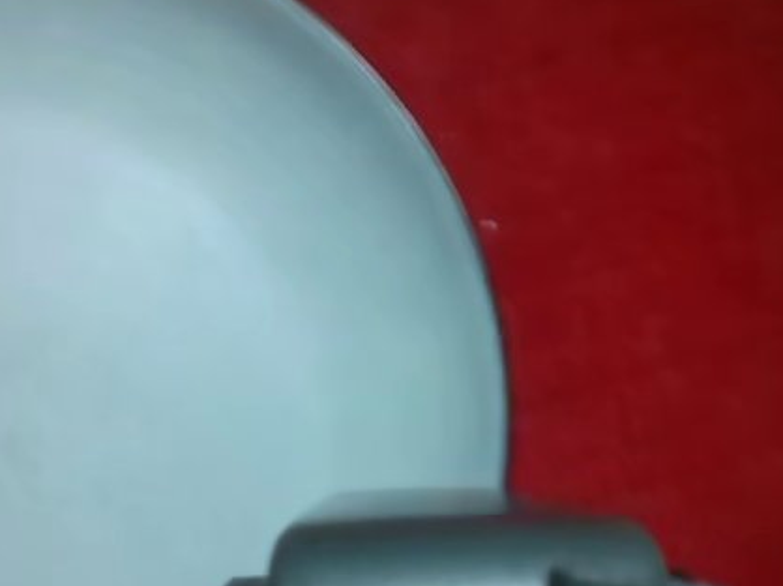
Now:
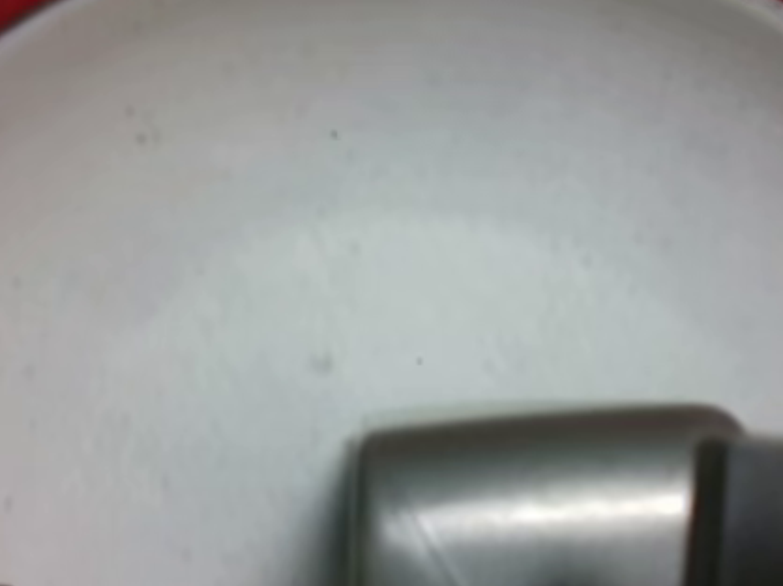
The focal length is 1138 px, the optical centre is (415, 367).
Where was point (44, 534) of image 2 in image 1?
out of view
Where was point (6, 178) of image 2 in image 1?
out of view
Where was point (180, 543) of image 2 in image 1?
out of view
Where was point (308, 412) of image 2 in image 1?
out of view
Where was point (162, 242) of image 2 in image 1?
out of view
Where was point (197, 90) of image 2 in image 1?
out of view
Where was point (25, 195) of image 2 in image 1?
out of view
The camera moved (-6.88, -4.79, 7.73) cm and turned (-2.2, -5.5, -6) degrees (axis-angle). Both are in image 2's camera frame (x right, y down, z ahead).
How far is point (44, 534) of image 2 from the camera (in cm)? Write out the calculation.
In image 1: out of view, so can't triangulate
Depth by eye ≈ 18.3 cm
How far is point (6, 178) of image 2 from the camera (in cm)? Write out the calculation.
In image 1: out of view, so can't triangulate
Depth by eye ≈ 17.6 cm
